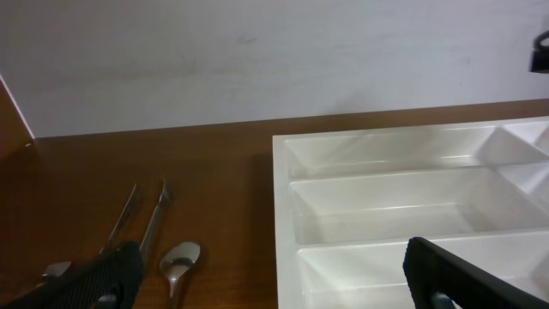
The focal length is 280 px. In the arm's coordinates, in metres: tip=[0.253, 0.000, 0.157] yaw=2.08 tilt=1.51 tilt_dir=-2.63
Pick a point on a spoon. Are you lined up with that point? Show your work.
Spoon: at (180, 258)
Going straight down, the gripper lands: below the picture
Error right in the picture ≈ -0.117 m
Error up in the picture ≈ 0.142 m
Picture right, in the arm's axes = (cos(yaw), sin(yaw)) = (cos(2.08), sin(2.08)) = (-0.487, 0.873)
Picture up, in the arm's axes = (-sin(yaw), cos(yaw)) = (-0.873, -0.487)
Move = error right × picture right + error up × picture up = -0.117 × (-0.487, 0.873) + 0.142 × (-0.873, -0.487) = (-0.067, -0.171) m
Target = tip + move = (0.253, 0.000) + (-0.067, -0.171) = (0.186, -0.171) m
Length of the move = √((-0.067)² + (-0.171)²) = 0.184 m
Lined up (within 0.02 m)? 0.184 ≥ 0.02, so no
